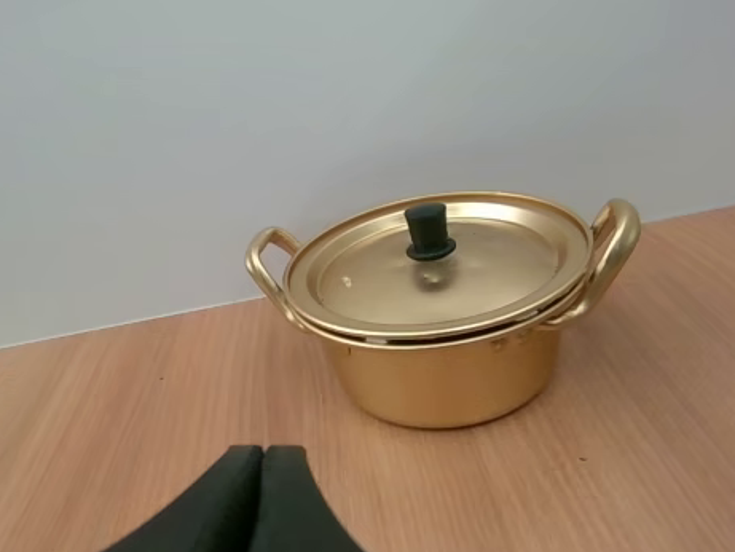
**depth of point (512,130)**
About 46.1 centimetres

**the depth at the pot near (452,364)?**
About 29.3 centimetres

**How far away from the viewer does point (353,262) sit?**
About 36.4 centimetres

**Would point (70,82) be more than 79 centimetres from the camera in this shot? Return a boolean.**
False

